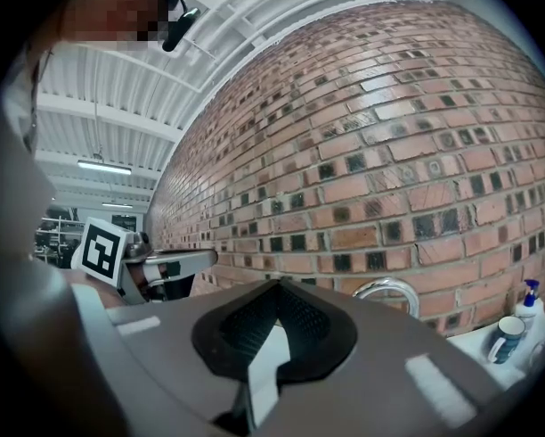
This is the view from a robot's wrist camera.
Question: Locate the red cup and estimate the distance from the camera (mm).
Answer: No red cup in view

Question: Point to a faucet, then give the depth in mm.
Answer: <388, 283>, 170 millimeters

